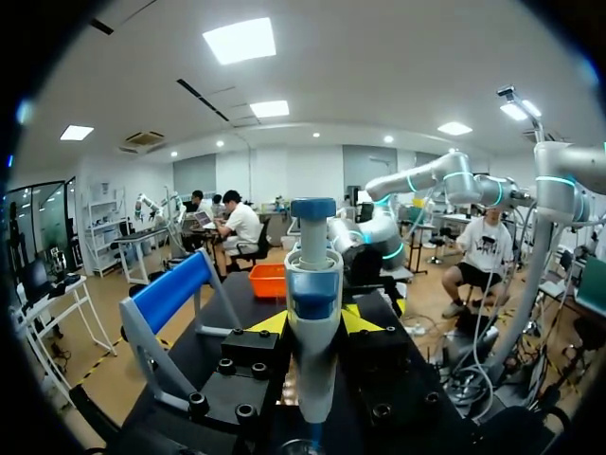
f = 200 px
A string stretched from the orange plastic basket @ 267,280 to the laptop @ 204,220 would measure 236.3 cm.
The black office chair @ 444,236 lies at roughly 336.1 cm from the camera.
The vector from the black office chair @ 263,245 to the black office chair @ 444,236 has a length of 332.9 cm.
